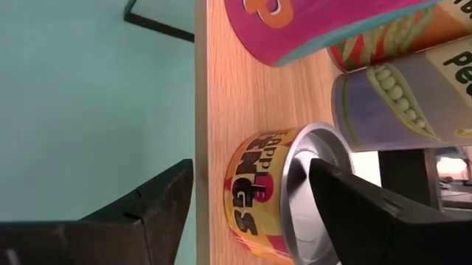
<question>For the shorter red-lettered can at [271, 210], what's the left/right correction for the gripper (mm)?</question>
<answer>3 mm to the right</answer>
